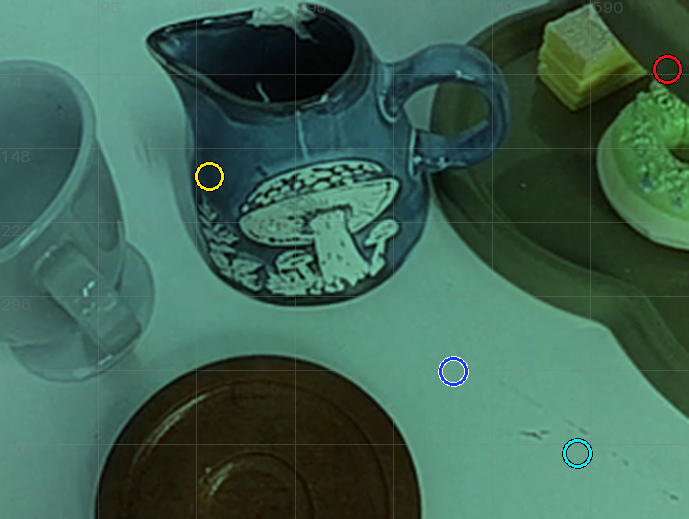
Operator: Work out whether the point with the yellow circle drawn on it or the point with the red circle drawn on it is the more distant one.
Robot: the point with the yellow circle drawn on it
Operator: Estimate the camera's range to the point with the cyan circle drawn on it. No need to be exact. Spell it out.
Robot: two hundred forty-two millimetres
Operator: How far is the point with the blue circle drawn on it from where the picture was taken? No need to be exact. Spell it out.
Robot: two hundred sixty-two millimetres
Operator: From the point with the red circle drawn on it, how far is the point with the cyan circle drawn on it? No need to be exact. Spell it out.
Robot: one hundred thirty-nine millimetres
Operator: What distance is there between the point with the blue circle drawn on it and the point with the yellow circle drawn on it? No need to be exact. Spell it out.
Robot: one hundred eight millimetres
